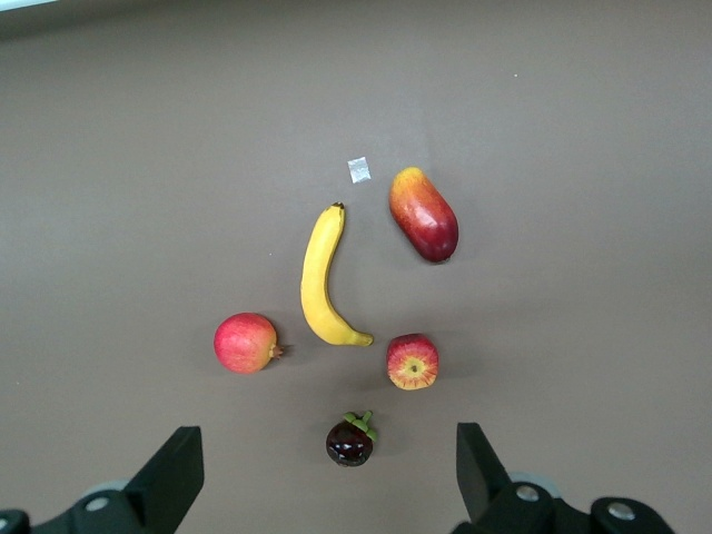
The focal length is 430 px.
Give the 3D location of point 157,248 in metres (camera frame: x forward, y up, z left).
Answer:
(0.590, 0.032, 0.278)

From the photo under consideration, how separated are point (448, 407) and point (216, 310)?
345 mm

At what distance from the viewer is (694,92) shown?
1.714 feet

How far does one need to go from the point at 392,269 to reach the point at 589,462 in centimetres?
37.3

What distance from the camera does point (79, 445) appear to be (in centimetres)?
62.9

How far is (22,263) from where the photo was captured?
606 mm

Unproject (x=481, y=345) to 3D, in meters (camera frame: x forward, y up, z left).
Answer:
(0.572, -0.098, -0.162)

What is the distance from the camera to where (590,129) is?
535mm

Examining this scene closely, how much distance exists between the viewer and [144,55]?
0.56 metres

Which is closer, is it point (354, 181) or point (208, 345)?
point (354, 181)

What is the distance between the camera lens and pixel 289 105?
1.830ft

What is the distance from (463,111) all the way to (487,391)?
1.203ft

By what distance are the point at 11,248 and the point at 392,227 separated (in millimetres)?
537

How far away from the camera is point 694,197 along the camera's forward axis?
53.5 cm

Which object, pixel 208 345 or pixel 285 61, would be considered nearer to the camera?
pixel 285 61

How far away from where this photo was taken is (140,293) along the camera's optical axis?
1.964 ft

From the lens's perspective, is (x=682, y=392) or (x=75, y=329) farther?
(x=75, y=329)

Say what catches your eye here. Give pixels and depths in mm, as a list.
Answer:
- apple (414, 361): 521 mm
- small dark round fruit (348, 439): 541 mm
- pinkish-red round fruit (247, 342): 529 mm
- banana (320, 279): 548 mm
- oblong red-and-yellow fruit (423, 215): 507 mm
